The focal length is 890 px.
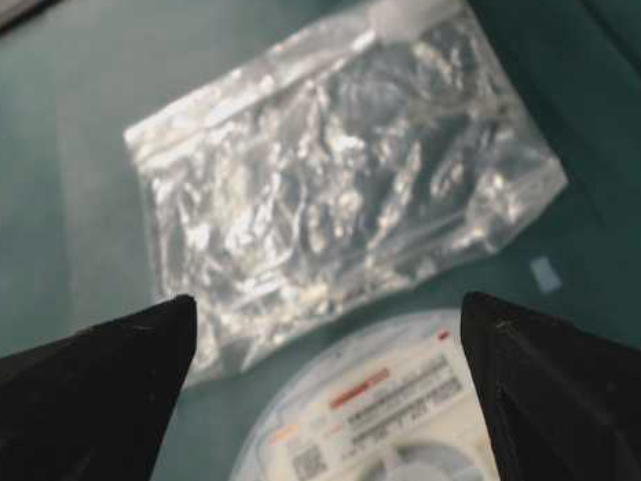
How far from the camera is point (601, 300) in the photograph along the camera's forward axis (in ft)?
1.24

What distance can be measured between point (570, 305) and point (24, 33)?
0.53 meters

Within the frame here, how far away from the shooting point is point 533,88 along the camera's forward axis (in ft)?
1.52

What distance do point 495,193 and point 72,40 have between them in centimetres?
40.0

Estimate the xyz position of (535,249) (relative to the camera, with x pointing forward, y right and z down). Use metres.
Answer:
(0.407, 0.098, 0.004)

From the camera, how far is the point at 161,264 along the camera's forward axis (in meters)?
0.51

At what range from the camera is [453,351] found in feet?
1.29

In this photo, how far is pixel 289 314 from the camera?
0.45 metres

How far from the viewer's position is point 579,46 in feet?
1.53

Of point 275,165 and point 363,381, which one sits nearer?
point 363,381

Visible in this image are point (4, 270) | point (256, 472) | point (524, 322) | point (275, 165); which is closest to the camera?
point (524, 322)

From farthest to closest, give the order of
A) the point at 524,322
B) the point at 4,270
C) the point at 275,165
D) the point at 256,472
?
the point at 4,270 > the point at 275,165 > the point at 256,472 > the point at 524,322

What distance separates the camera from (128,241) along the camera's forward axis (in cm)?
53.2

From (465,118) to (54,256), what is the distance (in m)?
0.27

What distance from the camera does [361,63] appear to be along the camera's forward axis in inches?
20.73

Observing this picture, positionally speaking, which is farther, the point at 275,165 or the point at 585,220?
the point at 275,165

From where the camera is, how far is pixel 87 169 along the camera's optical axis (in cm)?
59.1

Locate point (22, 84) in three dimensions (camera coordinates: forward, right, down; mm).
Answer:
(689, -228, -119)

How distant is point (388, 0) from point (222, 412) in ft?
0.90

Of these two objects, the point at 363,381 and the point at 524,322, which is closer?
the point at 524,322

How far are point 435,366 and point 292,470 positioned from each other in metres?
0.08

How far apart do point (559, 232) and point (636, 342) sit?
6.6 cm

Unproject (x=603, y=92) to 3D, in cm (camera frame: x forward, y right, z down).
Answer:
(44.3, 13.8, -7.2)
